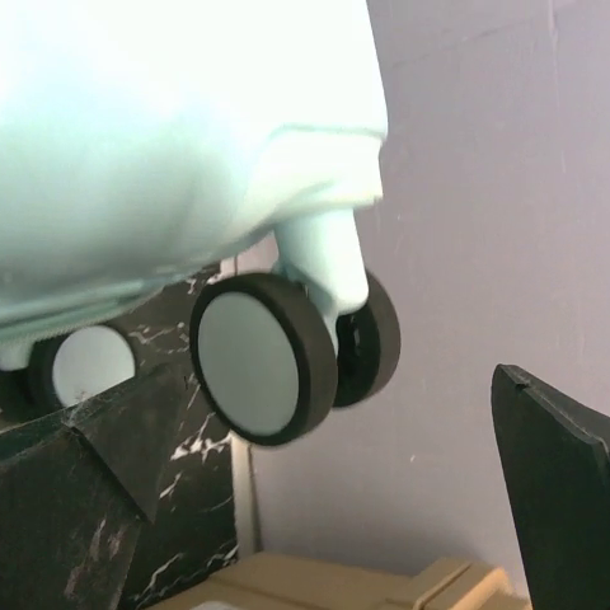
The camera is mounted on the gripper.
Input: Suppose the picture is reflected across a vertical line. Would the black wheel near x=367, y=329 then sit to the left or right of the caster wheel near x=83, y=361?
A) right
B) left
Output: B
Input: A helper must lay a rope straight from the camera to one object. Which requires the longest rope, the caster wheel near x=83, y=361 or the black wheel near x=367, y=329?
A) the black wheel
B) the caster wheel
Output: B
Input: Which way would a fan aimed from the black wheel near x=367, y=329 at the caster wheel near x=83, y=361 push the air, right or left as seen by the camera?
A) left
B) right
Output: A
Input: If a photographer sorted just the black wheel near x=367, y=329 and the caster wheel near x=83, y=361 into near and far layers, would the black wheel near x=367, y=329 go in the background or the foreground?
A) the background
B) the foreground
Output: B
